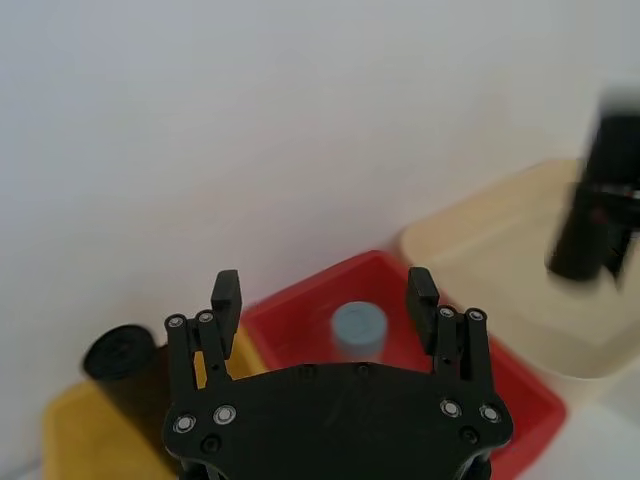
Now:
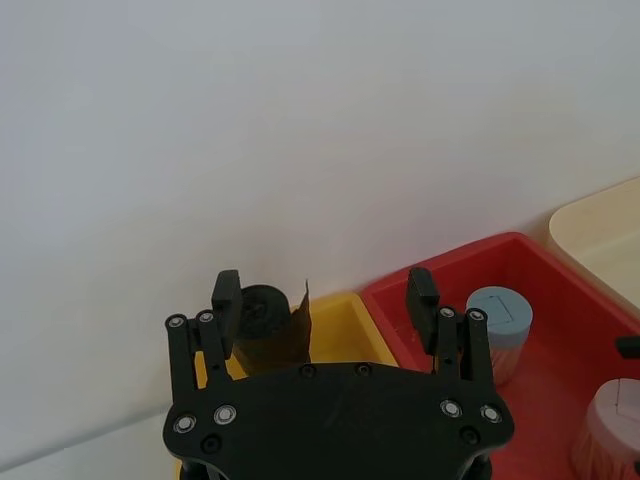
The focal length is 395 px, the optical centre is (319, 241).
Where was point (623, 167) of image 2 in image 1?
[456, 190]
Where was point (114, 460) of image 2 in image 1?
out of view
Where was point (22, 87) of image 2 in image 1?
out of view
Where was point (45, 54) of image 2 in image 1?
out of view
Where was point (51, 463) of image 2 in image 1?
out of view
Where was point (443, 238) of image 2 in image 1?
[312, 262]
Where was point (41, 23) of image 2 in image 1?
out of view
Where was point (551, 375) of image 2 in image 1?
hidden
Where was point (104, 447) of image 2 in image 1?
out of view
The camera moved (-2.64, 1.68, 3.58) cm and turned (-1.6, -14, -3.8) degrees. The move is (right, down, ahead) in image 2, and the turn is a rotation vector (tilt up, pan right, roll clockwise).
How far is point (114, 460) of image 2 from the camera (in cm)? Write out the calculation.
Same point in image 1: out of view, so can't triangulate
Depth: about 35.3 cm
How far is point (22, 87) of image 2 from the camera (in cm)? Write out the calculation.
Same point in image 1: out of view, so can't triangulate
Depth: about 20.8 cm
